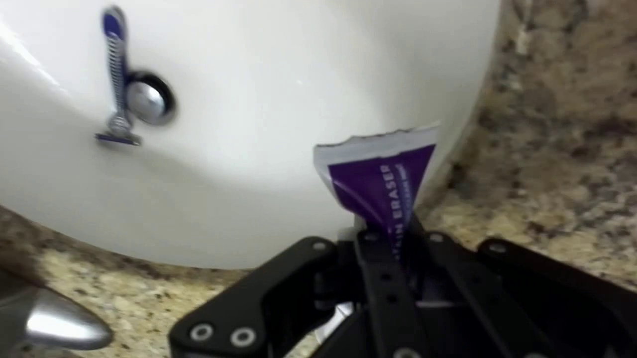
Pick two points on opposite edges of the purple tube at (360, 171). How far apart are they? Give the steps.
Actual size ≈ 3.9 cm
Edges: (313, 156), (417, 191)
Size in pixels = √((417 - 313)² + (191 - 156)²) = 110 px
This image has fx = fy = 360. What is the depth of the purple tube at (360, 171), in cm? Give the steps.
Distance = focal length × actual size / size in pixels = 360 × 3.9 / 110 = 12.8 cm
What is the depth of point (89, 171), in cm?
30.1
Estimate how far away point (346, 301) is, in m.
0.126
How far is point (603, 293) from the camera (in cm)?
9.8
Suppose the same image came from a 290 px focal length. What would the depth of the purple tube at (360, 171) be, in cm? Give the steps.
Distance = focal length × actual size / size in pixels = 290 × 3.9 / 110 = 10.3 cm
